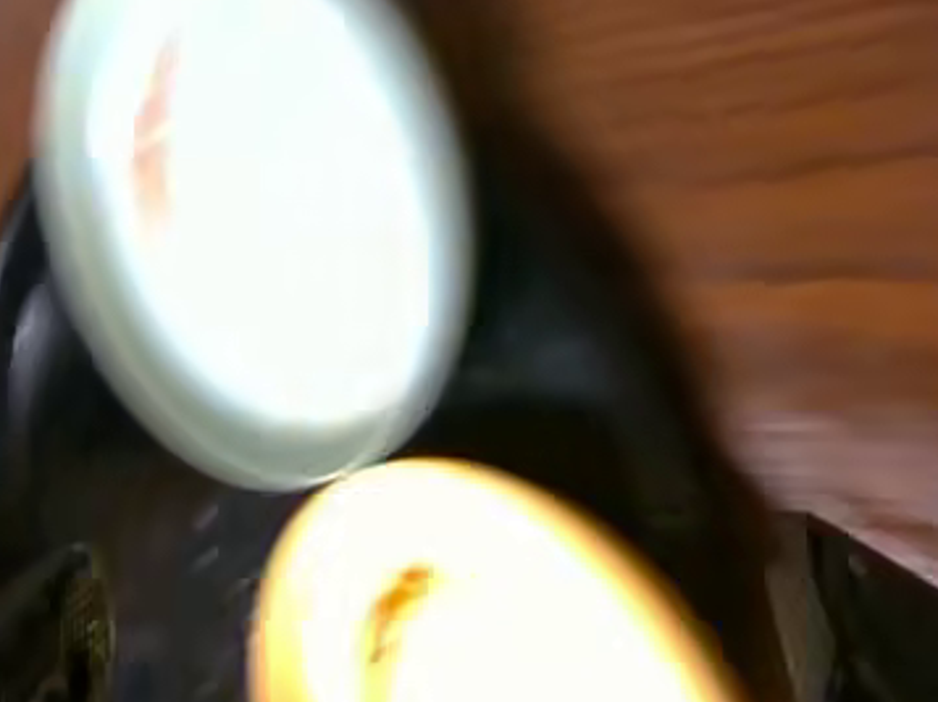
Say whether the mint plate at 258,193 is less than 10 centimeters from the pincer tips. no
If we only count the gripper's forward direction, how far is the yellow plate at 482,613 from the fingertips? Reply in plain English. 12.3 centimeters or so.
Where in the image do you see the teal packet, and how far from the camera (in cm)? This photo doesn't show any teal packet.
